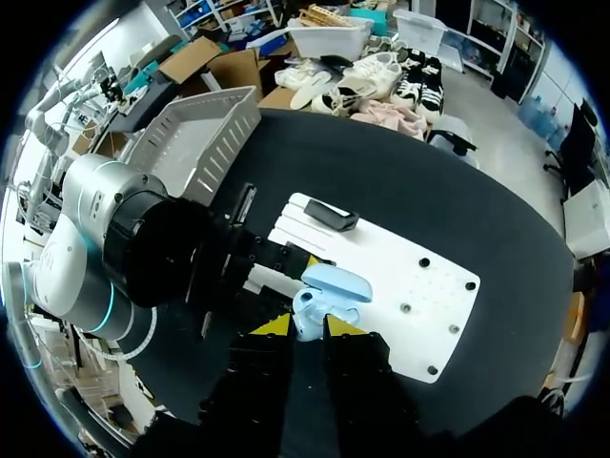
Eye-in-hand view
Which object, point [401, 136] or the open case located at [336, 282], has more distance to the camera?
Point [401, 136].
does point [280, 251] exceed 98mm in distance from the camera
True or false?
True.
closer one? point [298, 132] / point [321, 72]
Point [298, 132].
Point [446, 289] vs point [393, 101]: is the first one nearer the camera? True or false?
True.
